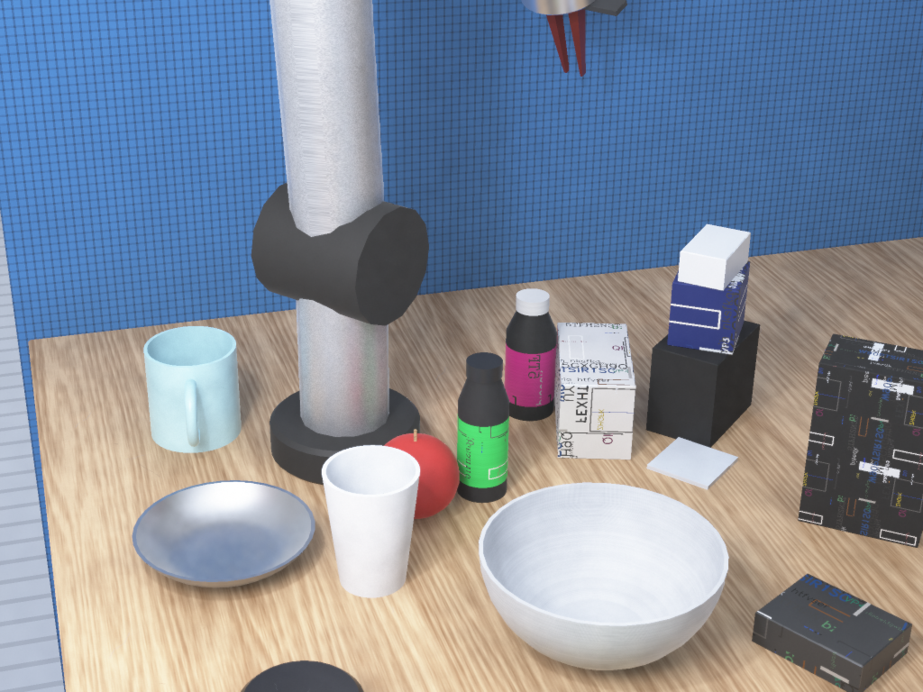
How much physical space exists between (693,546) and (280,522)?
1.091ft

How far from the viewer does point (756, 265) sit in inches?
68.14

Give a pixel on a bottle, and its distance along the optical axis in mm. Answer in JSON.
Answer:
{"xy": [483, 430], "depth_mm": 1253}

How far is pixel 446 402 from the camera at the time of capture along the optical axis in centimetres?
143.9

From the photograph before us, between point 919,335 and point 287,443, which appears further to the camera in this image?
point 919,335

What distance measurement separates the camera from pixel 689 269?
1.324 metres

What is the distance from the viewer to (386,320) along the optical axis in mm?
1260

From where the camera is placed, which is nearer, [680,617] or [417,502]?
[680,617]

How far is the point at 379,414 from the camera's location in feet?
4.336

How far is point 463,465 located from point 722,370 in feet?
0.816

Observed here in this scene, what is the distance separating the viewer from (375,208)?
4.030 ft

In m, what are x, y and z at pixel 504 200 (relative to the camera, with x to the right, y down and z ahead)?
(0.045, -0.155, 1.628)

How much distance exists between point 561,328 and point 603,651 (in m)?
0.441

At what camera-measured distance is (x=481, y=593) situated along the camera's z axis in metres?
1.173

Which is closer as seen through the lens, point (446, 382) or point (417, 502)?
point (417, 502)

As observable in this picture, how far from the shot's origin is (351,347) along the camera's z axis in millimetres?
1273

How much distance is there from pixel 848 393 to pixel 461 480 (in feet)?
1.062

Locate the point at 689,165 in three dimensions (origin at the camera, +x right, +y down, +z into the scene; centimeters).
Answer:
(24.9, -19.7, 167.5)
